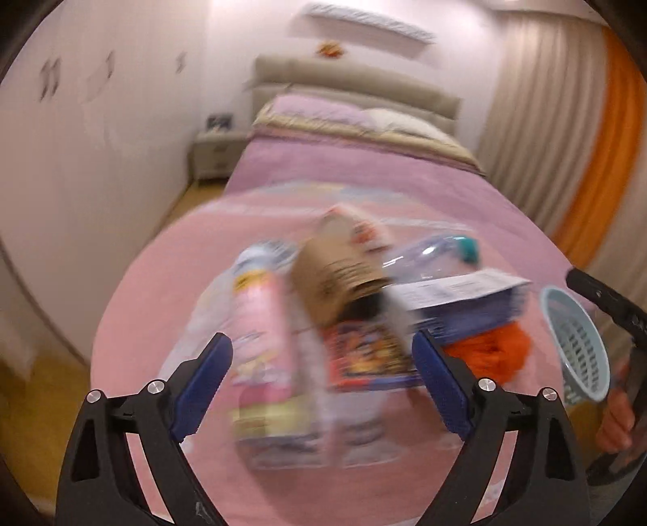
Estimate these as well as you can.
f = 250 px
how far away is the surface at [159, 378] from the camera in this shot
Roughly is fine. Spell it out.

sixteen centimetres

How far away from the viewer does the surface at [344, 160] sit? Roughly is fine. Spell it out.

one hundred thirteen centimetres

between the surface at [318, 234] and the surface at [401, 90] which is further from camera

the surface at [401, 90]

